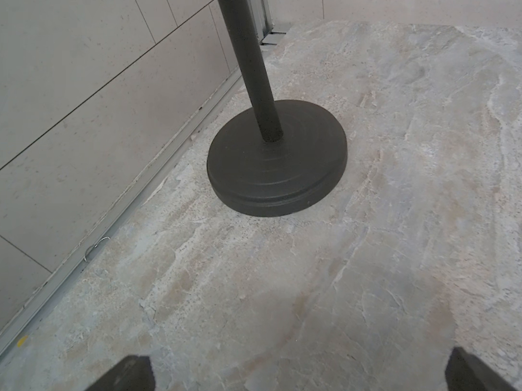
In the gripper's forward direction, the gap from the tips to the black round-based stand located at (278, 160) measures 6 inches.
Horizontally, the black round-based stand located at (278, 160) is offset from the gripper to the left.
